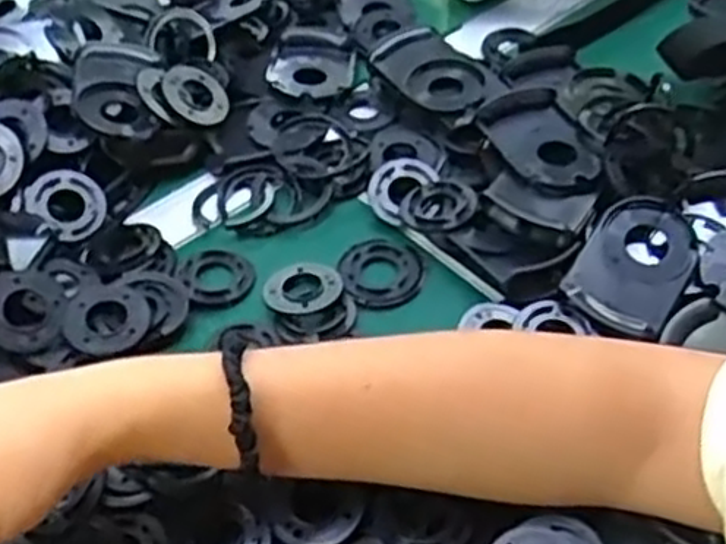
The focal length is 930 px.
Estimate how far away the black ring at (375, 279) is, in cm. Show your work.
Edge pixels: (337, 271), (423, 271)
True size: about 5.0 cm
Apparent size = 423 - 337 = 86 px
Depth = focal length * true size / apparent size = 930 * 5.0 / 86 = 54.1 cm
